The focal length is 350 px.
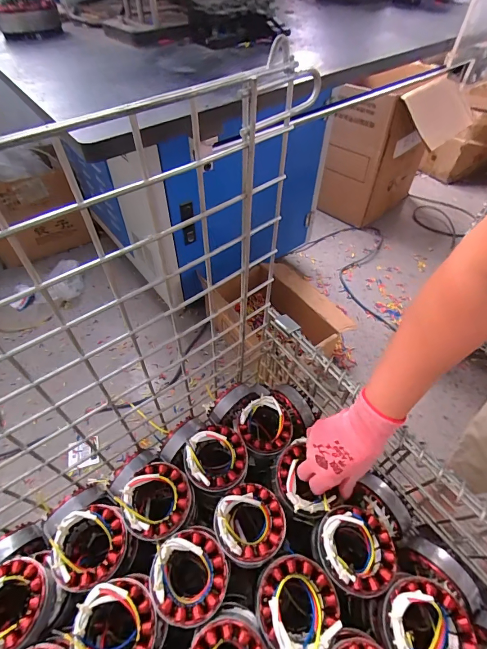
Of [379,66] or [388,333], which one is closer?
[379,66]

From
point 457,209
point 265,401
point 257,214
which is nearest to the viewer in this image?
point 257,214

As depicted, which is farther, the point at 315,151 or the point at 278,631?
the point at 315,151

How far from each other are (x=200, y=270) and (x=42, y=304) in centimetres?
60.9

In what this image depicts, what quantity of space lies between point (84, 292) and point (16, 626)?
3.359 ft

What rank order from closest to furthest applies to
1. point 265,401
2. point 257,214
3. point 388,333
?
1. point 257,214
2. point 265,401
3. point 388,333

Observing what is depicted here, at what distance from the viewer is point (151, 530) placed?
0.43 meters

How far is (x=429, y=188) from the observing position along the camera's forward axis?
1.64m

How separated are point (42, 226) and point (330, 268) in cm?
108.7

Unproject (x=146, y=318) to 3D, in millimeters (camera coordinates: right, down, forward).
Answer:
(-334, -22, 1170)

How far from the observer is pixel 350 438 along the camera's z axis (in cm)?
41.9

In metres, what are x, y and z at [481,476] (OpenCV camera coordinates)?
(0.419, 0.268, 0.645)

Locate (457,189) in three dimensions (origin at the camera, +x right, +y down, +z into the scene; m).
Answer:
(0.975, -0.621, 1.592)

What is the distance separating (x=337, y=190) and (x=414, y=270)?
41.0 centimetres

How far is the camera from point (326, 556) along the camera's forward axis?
0.41 meters

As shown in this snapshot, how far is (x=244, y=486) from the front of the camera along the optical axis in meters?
0.47

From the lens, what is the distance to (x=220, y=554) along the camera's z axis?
16.68 inches

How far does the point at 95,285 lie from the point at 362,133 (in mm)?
1085

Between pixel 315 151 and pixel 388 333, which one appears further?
pixel 388 333

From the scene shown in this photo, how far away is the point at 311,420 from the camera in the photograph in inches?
22.49

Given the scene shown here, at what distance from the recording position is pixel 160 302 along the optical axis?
3.926 feet

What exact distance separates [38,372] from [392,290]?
1.19m

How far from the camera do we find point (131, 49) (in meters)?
0.42
